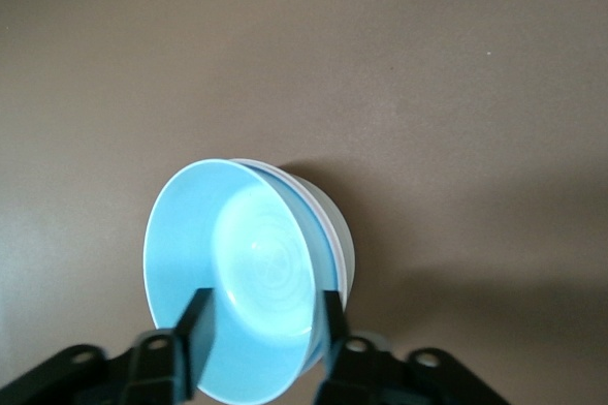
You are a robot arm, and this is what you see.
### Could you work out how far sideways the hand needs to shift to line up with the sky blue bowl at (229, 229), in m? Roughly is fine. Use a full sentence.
Centering the tool tip on the sky blue bowl at (229, 229) calls for a sideways translation of 0.03 metres left.

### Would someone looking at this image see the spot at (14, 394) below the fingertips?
Yes.

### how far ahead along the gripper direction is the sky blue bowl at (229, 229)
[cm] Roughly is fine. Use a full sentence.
Only counting the approach direction, the sky blue bowl at (229, 229) is forward of the fingertip plane by 9 centimetres.

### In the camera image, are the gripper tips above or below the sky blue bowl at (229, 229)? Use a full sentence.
The gripper tips appear below the sky blue bowl at (229, 229) in the camera image.

